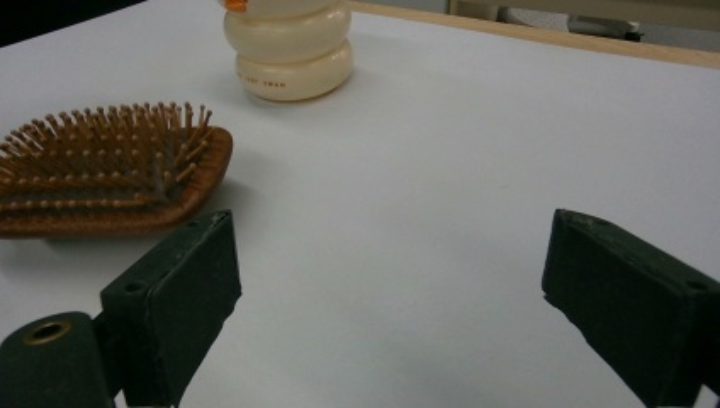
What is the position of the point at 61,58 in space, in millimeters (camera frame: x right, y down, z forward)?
(-338, -165, 416)

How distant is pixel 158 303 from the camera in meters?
0.063

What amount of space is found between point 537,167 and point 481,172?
0.035 m

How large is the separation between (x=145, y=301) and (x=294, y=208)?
0.519 feet

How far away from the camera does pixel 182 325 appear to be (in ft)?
0.229

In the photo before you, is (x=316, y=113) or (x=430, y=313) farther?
(x=316, y=113)

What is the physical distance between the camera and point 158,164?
19.4 cm

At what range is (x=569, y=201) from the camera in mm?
207

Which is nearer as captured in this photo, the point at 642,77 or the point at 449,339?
the point at 449,339

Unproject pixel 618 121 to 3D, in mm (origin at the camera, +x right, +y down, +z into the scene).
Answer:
(184, -58, 259)

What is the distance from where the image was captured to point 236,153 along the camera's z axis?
0.261 meters

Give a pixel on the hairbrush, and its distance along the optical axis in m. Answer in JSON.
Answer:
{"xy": [109, 179], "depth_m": 0.190}

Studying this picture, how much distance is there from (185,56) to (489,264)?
380mm

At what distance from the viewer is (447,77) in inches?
12.67

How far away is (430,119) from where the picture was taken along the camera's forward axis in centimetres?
27.6

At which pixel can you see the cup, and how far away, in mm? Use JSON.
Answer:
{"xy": [289, 46], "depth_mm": 270}

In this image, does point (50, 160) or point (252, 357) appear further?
point (50, 160)

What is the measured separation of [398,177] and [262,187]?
3.38 inches

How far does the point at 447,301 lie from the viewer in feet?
0.552
